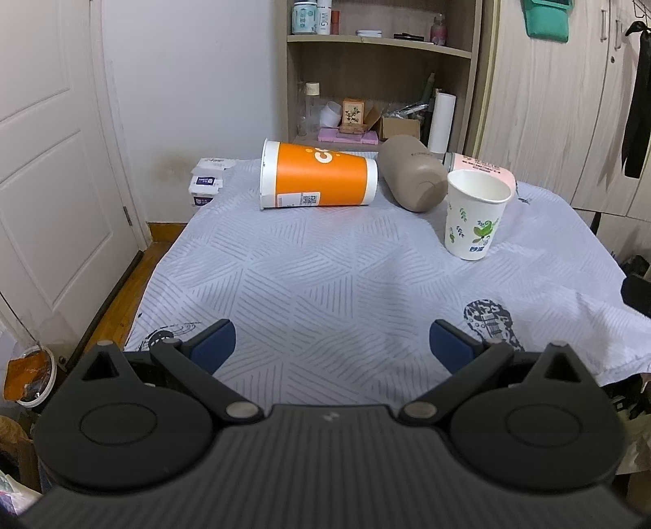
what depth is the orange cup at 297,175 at 338mm
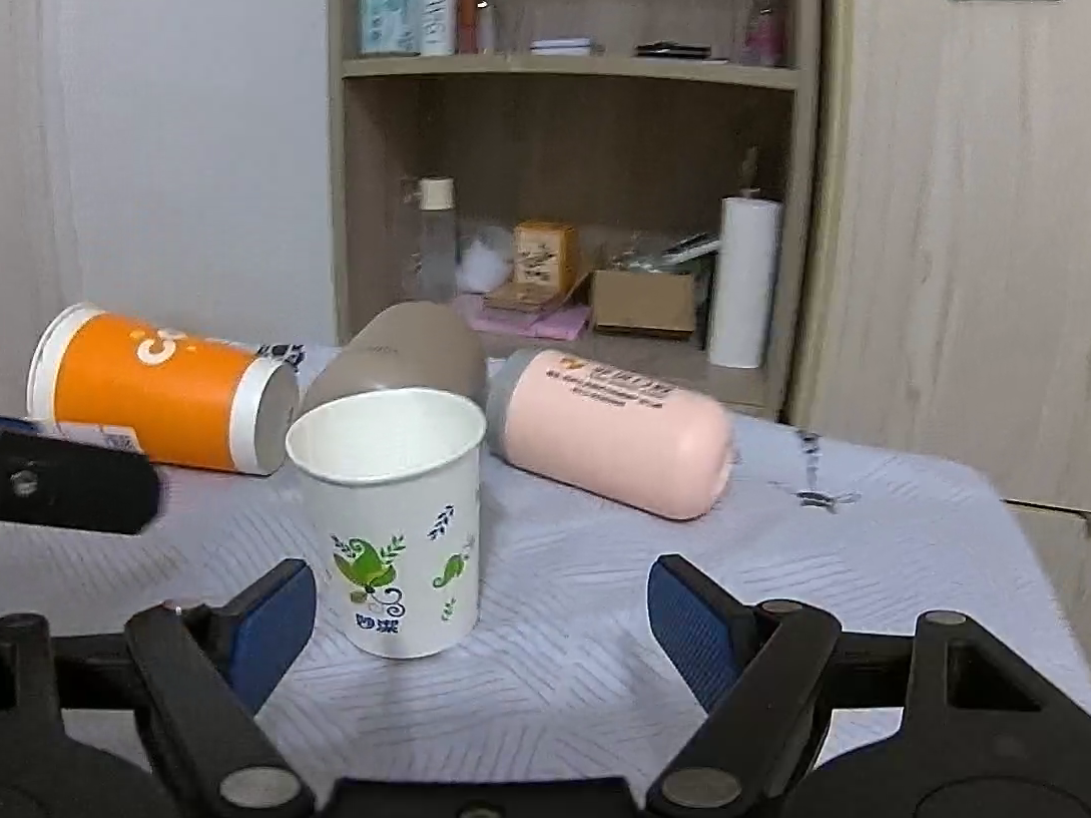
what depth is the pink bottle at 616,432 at 341mm
